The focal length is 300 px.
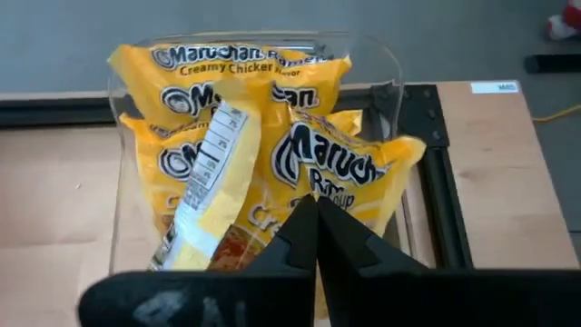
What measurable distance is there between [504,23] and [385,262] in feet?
5.908

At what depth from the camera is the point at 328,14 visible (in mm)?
1331

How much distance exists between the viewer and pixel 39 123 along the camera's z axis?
25.8 cm

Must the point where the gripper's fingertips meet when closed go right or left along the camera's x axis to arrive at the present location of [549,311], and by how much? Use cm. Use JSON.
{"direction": "right", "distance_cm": 2.2}

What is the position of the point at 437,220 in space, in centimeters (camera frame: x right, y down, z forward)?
(12.6, 4.9, 25.0)

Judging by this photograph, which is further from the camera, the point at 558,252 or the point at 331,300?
the point at 558,252

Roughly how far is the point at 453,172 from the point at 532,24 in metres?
1.657

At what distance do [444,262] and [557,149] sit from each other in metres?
1.385

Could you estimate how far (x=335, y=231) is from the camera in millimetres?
79

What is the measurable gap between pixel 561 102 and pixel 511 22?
1.447 feet

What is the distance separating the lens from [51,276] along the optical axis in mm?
231

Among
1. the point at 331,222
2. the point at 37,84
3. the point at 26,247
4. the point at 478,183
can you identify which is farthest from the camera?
the point at 37,84

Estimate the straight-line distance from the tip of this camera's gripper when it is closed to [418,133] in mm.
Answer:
190

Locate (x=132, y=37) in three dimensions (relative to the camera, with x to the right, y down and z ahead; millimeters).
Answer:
(-647, -517, 1217)

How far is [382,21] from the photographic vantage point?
1.344 metres

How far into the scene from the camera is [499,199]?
268 mm

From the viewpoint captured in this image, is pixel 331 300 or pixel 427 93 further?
pixel 427 93

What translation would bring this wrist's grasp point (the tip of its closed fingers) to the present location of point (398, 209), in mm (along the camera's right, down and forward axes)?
(85, 22, 146)

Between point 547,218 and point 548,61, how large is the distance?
1500 millimetres

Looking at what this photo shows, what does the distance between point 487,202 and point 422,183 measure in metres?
0.063

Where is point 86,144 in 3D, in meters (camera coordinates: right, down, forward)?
(-0.180, -0.016, 0.262)

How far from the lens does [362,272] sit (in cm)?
6.1

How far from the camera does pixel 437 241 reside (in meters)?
0.250

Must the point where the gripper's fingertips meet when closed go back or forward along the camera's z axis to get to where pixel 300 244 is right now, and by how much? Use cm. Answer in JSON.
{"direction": "back", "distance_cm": 4.0}

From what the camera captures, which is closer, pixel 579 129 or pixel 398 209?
pixel 398 209

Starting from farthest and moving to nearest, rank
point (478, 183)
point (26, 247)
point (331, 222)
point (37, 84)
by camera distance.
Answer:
1. point (37, 84)
2. point (478, 183)
3. point (26, 247)
4. point (331, 222)

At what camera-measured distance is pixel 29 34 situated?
1187 mm
